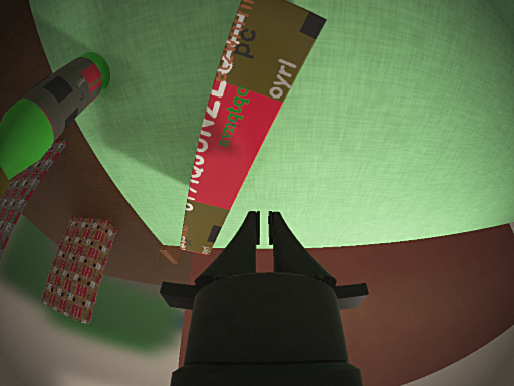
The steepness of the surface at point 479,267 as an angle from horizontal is 90°.
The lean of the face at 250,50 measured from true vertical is 90°.
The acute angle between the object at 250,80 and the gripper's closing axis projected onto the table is 70°.
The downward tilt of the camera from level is 39°.
